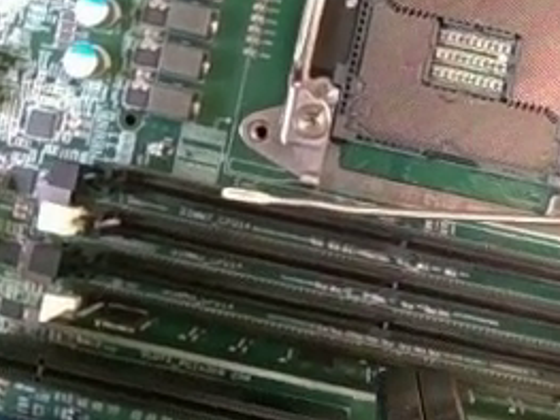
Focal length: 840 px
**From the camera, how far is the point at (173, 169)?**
211 mm

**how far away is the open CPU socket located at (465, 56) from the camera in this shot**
200 mm

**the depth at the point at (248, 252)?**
206 mm

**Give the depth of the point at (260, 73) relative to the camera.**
207 mm

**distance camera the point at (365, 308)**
207 mm

